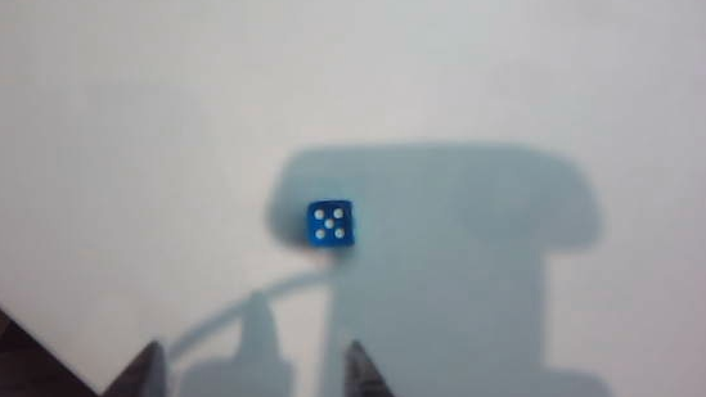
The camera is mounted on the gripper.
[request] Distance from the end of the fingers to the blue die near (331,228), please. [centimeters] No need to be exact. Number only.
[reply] 5
